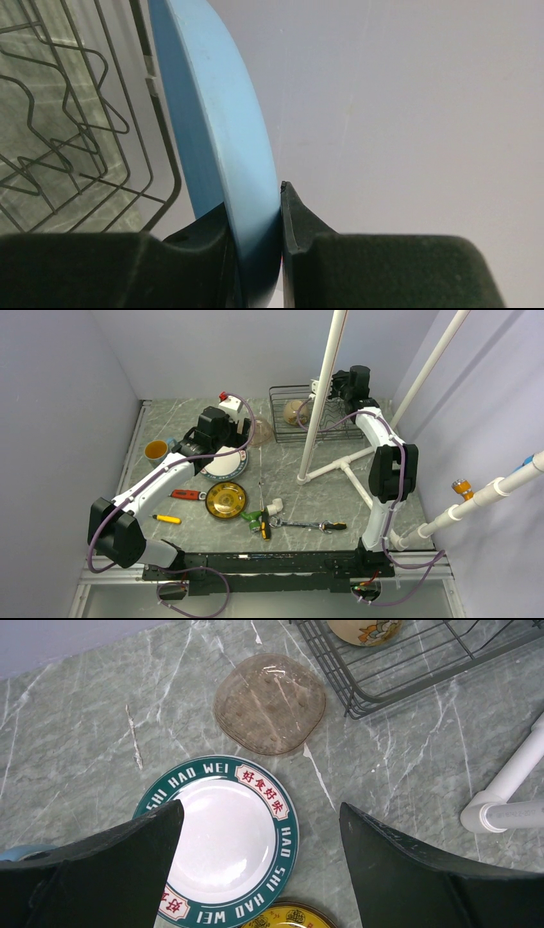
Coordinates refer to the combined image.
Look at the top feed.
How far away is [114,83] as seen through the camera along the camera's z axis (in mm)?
331

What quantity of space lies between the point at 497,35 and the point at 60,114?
0.400 meters

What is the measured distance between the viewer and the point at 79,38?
0.964 ft

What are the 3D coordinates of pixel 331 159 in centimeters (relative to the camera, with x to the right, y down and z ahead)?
(5.8, 0.7, 29.9)

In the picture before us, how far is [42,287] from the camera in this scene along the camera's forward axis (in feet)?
0.099

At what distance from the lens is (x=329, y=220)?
1.130ft

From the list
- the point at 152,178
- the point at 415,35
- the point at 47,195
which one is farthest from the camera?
the point at 152,178

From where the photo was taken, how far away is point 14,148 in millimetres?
256

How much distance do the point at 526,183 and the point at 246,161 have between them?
0.291m

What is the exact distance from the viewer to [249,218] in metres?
0.088

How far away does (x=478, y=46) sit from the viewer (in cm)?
20.6

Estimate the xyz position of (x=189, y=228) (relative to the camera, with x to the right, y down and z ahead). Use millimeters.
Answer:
(-26, 23, 83)

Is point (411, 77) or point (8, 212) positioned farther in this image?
point (8, 212)

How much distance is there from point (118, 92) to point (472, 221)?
42.6 cm

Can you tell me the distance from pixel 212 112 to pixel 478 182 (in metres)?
0.284

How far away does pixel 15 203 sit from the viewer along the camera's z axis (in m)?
0.267

